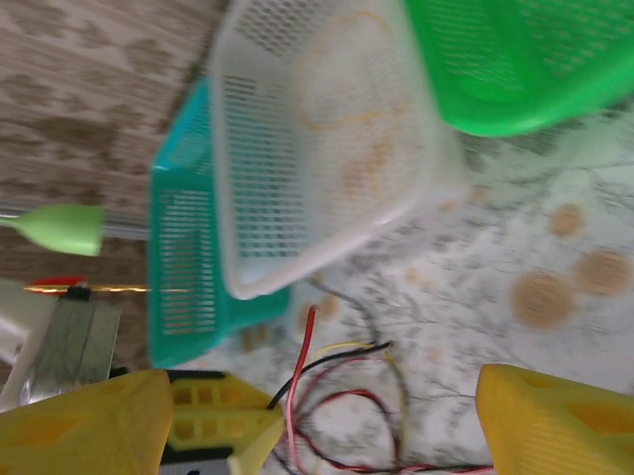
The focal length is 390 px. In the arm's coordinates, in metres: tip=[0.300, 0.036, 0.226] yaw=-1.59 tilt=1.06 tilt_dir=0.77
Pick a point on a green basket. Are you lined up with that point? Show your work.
Green basket: pixel (516, 66)
Going straight down, the gripper lands at: (610, 344)
Error right in the picture: about -0.021 m
Error up in the picture: about 0.190 m
Picture right, in the arm's axes = (cos(yaw), sin(yaw)) = (cos(-1.59), sin(-1.59)) = (-0.019, -1.000)
Picture up, in the arm's axes = (-sin(yaw), cos(yaw)) = (1.000, -0.019)
Move = error right * picture right + error up * picture up = -0.021 * (-0.019, -1.000) + 0.190 * (1.000, -0.019) = (0.190, 0.017) m
Target = tip + move = (0.300, 0.036) + (0.190, 0.017) = (0.490, 0.053) m
Distance to move = sqrt(0.190^2 + 0.017^2) = 0.191 m
Lined up (within 0.02 m)? 0.191 >= 0.02, so no
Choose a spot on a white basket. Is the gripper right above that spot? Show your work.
White basket: pixel (333, 142)
Going straight down, the gripper lands at: (610, 344)
Error right in the picture: about -0.230 m
Error up in the picture: about 0.217 m
Picture right, in the arm's axes = (cos(yaw), sin(yaw)) = (cos(-1.59), sin(-1.59)) = (-0.019, -1.000)
Picture up, in the arm's axes = (-sin(yaw), cos(yaw)) = (1.000, -0.019)
Move = error right * picture right + error up * picture up = -0.230 * (-0.019, -1.000) + 0.217 * (1.000, -0.019) = (0.221, 0.226) m
Target = tip + move = (0.300, 0.036) + (0.221, 0.226) = (0.521, 0.262) m
Distance to move = sqrt(0.221^2 + 0.226^2) = 0.316 m
Lined up (within 0.02 m)? 0.316 >= 0.02, so no
